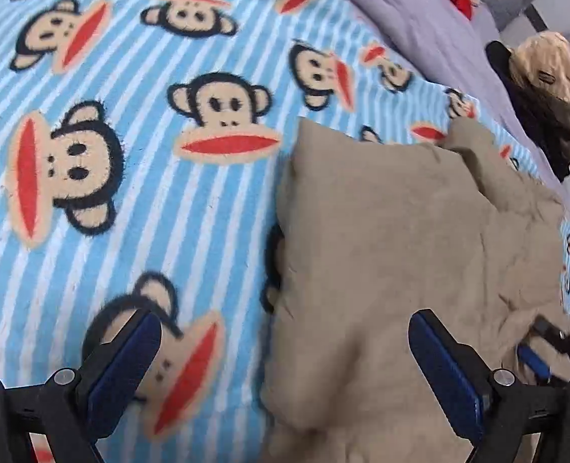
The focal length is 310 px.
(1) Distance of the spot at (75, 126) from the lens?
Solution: 14.0 cm
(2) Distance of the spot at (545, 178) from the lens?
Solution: 56.5 cm
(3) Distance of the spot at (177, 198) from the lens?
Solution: 16.5 cm
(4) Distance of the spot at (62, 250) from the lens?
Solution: 12.5 cm
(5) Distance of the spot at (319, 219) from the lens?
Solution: 16.7 cm
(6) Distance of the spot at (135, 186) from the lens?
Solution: 15.3 cm
